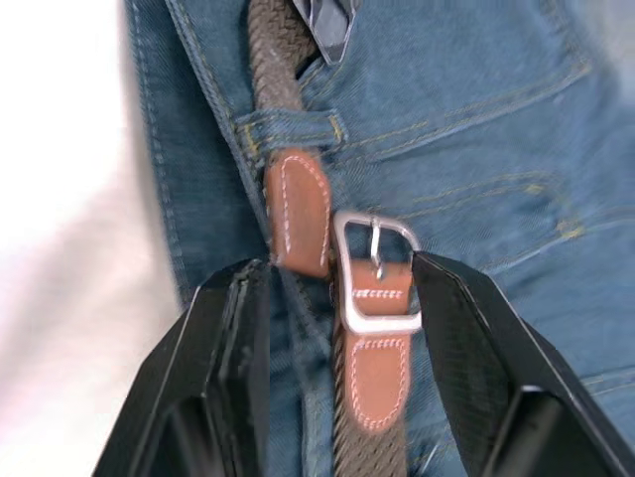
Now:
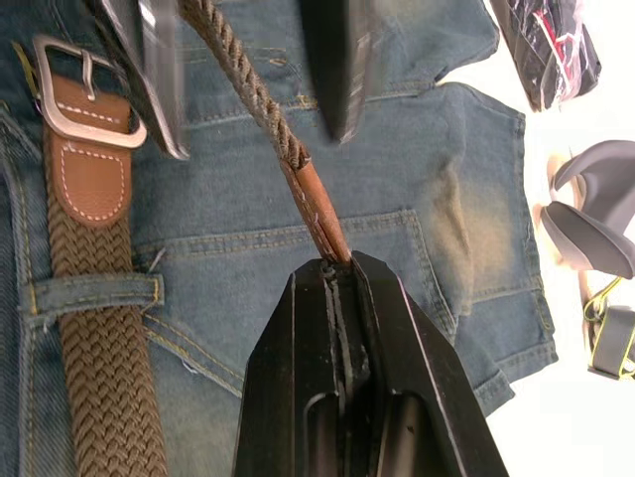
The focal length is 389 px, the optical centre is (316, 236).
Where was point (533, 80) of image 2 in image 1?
out of view
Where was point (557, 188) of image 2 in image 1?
out of view
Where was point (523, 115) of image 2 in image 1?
out of view
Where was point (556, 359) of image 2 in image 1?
out of view
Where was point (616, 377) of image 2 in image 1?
out of view
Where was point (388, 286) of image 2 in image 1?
on the gripper
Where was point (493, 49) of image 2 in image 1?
out of view
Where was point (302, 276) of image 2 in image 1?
on the gripper
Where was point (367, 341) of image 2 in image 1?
on the gripper
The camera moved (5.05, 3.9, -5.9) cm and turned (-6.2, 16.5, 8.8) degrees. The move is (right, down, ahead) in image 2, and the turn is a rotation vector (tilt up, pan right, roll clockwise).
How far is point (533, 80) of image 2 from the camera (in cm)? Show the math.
Same point in image 1: out of view, so can't triangulate
Depth ≈ 49.7 cm
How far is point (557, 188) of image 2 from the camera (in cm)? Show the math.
Same point in image 1: out of view, so can't triangulate
Depth ≈ 47.5 cm
